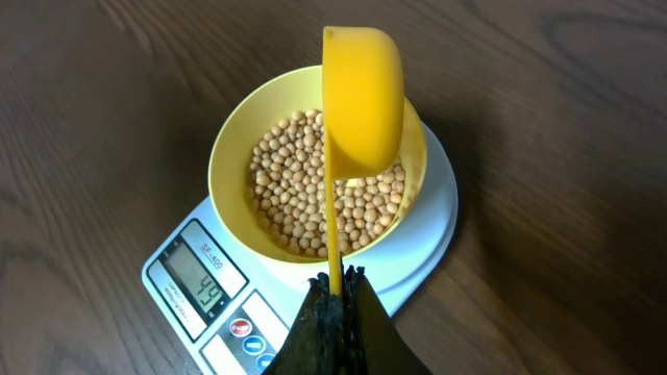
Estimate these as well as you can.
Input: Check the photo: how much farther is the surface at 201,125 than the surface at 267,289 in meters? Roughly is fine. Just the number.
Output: 0.09
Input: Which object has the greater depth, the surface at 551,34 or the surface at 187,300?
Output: surface at 551,34
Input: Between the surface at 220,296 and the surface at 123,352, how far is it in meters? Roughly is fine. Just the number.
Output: 0.09
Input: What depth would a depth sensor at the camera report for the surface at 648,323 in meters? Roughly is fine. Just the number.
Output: 0.20
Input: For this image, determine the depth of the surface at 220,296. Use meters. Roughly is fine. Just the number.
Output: 0.23
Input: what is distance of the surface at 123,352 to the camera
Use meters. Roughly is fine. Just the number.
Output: 0.24
